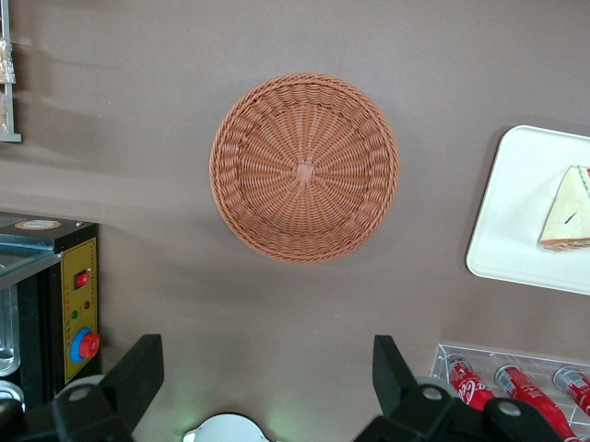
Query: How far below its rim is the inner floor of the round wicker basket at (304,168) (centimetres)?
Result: approx. 4.4cm
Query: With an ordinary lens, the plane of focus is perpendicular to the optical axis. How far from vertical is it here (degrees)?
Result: approx. 78 deg
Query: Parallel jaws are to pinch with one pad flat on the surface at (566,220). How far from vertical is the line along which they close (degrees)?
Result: approx. 76 deg
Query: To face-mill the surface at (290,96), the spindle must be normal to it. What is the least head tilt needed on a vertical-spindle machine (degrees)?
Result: approx. 51 deg
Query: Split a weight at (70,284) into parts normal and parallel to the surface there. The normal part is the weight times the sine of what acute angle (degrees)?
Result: approx. 2 deg
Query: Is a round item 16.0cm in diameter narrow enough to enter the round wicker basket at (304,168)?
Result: yes
